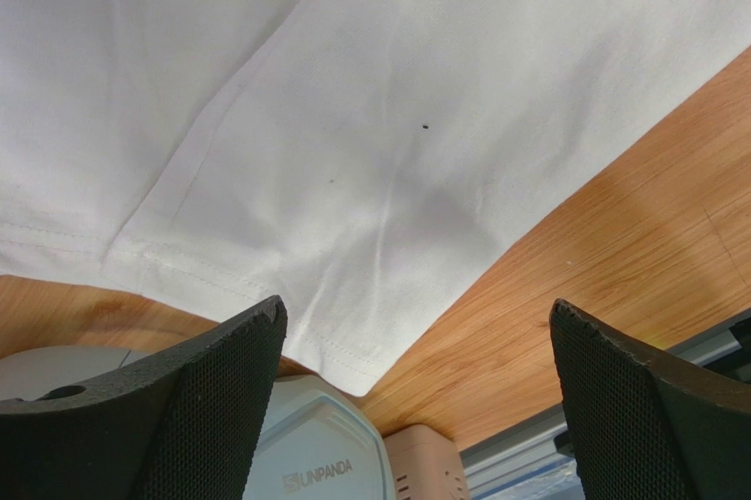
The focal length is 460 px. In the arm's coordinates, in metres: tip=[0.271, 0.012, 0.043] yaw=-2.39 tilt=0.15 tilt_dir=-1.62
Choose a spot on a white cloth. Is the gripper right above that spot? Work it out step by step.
White cloth: pixel (210, 170)
Spot straight below the gripper: (407, 233)
Error right in the image ~ -0.063 m
Error up in the image ~ 0.035 m
Image right, in the arm's axes = (cos(yaw), sin(yaw)) = (cos(-2.39), sin(-2.39)) = (-0.731, -0.683)
Image up, in the arm's axes = (-sin(yaw), cos(yaw)) = (0.683, -0.731)
Move = error right * image right + error up * image up = -0.063 * (-0.731, -0.683) + 0.035 * (0.683, -0.731) = (0.070, 0.017) m
Goal = tip + move = (0.271, 0.012) + (0.070, 0.017) = (0.341, 0.029) m
Distance to move = sqrt(0.070**2 + 0.017**2) = 0.072 m
Lined up (within 0.02 m)? 0.072 >= 0.02, so no
